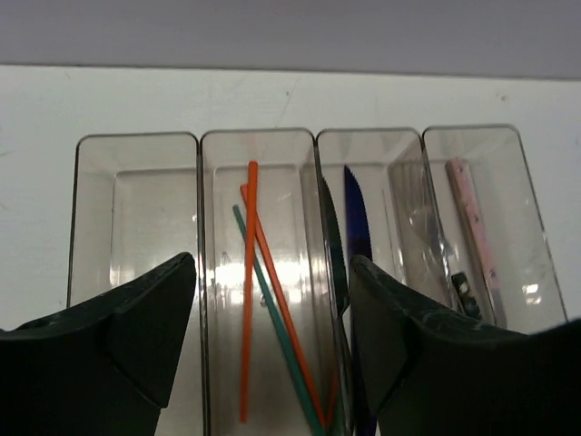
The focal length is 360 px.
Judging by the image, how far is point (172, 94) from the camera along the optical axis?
1.019ft

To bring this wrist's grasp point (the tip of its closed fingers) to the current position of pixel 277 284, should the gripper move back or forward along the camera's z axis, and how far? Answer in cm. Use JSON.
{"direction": "forward", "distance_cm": 12.8}

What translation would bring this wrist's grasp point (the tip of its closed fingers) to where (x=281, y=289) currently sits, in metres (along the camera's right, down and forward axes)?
(0.004, 0.036, 0.129)

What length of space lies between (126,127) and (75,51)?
74mm

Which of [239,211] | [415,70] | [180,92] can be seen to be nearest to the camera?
[239,211]

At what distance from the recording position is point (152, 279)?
0.362 ft

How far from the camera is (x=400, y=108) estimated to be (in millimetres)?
328

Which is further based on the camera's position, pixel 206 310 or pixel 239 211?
pixel 239 211

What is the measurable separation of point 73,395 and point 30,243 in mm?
254

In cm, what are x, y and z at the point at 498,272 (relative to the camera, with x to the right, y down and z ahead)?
(18.0, 4.2, 29.5)

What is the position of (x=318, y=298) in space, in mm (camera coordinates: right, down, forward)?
(27, 60, 279)

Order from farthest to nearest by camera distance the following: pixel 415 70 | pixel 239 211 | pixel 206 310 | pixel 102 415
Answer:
pixel 415 70 → pixel 239 211 → pixel 206 310 → pixel 102 415

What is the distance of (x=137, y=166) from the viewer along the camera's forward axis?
0.935ft

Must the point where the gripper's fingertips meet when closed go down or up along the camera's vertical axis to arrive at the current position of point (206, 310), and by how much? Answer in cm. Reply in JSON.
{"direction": "down", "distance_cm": 4.3}

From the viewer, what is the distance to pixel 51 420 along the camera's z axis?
0.064m

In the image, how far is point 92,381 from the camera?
0.236 feet

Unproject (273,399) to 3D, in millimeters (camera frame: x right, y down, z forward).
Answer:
(-7, 130, 259)

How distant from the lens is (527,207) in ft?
0.978

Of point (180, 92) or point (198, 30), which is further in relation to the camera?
point (180, 92)

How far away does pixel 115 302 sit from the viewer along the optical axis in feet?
0.299

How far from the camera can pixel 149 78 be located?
1.024 ft

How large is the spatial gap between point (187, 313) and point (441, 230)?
23.4cm

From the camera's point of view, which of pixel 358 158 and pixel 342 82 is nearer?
pixel 358 158

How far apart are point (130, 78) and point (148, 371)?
0.286 m

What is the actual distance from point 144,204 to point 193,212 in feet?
0.129

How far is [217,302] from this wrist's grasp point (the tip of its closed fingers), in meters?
0.138
